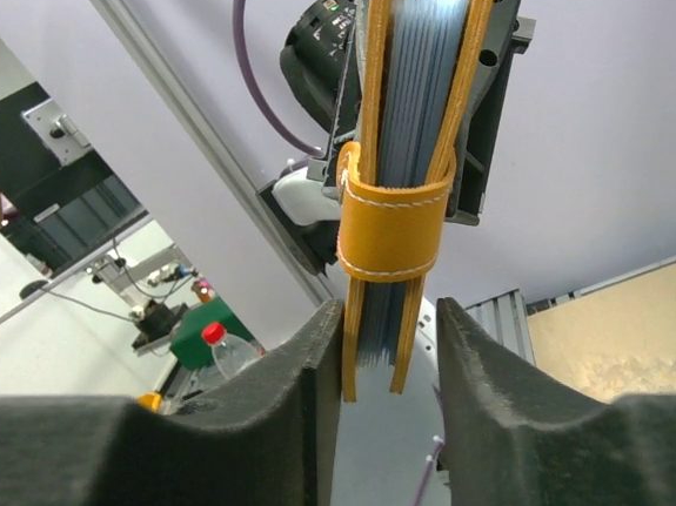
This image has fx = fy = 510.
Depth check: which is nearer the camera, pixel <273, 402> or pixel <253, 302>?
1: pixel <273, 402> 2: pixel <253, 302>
1
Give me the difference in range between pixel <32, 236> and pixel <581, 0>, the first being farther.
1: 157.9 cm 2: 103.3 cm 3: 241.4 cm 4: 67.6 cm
3
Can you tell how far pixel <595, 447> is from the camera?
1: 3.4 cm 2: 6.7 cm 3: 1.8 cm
1
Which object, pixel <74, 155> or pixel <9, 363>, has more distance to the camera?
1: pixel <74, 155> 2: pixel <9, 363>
2
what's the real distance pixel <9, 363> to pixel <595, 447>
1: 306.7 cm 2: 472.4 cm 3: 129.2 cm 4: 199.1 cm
1
